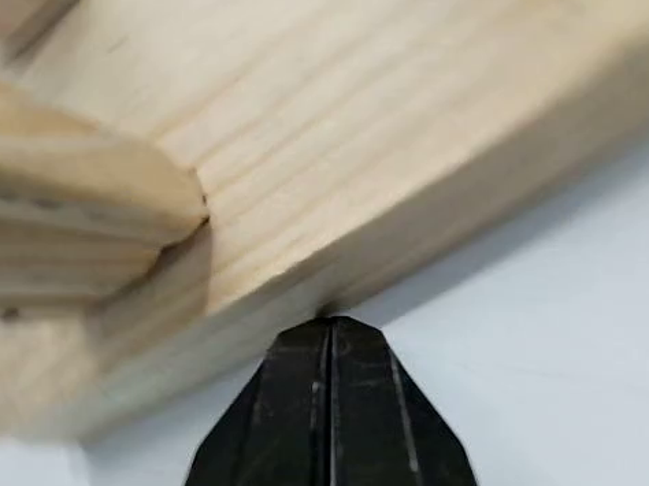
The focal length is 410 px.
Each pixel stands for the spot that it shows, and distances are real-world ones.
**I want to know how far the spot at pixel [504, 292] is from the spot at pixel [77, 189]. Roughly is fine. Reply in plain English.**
Approximately 0.08 metres.

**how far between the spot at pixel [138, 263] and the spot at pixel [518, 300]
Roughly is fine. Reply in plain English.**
Estimated: 0.08 metres.

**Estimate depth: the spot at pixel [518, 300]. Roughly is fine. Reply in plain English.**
Roughly 0.08 metres from the viewpoint.

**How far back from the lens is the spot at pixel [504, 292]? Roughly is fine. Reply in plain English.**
I'd estimate 0.08 metres.

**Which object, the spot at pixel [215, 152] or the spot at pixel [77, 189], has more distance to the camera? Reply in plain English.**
It would be the spot at pixel [215, 152].

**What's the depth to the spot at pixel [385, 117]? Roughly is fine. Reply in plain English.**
Approximately 0.08 metres.

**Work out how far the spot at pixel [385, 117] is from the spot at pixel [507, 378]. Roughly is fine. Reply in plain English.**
Just about 0.05 metres.

